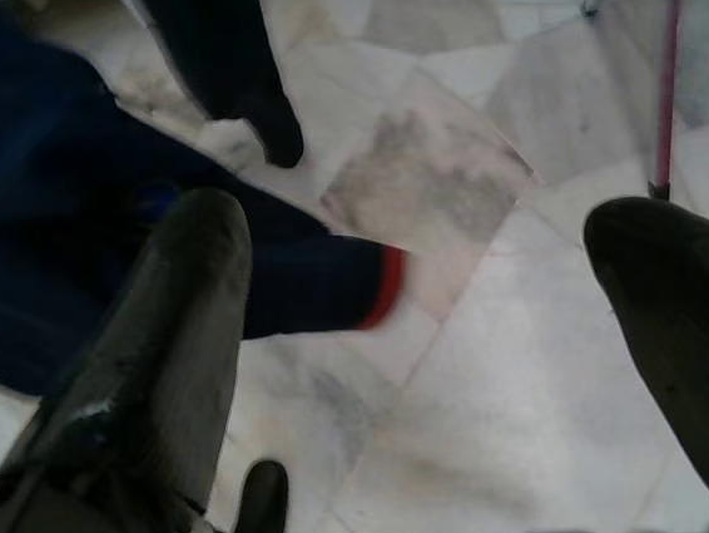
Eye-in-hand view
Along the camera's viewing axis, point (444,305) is 722 mm out.
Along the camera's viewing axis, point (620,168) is 721 mm out.
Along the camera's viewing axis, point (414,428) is 666 mm out.
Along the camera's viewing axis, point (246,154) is 952 mm out.
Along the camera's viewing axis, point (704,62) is 763 mm out.
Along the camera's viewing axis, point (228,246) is 83 mm out.
